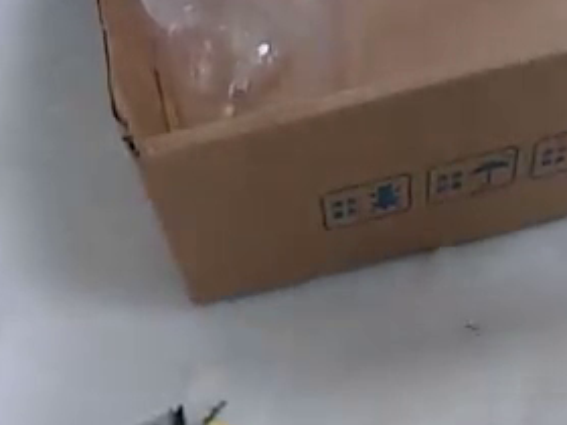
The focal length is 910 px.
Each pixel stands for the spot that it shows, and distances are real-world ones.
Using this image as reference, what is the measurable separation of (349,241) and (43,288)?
81mm

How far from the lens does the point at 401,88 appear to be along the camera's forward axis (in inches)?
7.19

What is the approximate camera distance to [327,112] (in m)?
0.182

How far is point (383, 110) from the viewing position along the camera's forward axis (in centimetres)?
18.5

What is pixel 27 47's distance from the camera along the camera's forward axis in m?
0.298

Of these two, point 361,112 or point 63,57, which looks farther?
point 63,57

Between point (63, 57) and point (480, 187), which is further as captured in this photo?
point (63, 57)

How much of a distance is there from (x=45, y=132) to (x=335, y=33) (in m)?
0.090

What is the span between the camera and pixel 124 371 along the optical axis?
0.714ft

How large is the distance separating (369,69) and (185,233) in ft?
0.288

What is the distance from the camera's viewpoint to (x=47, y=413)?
213 mm

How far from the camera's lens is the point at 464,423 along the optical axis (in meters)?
0.194

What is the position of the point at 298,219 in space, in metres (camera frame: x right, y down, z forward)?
(0.003, 0.002, 0.205)

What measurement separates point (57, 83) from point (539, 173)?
0.150m

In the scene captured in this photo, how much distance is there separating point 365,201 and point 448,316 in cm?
3.4

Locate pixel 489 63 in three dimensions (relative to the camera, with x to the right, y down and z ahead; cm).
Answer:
(4.0, -2.9, 18.3)

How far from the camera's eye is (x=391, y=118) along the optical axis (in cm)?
18.7

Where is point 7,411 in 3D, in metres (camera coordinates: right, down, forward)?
(-0.067, 0.048, 0.215)

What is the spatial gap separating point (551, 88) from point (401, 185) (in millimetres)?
37

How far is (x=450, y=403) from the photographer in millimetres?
198
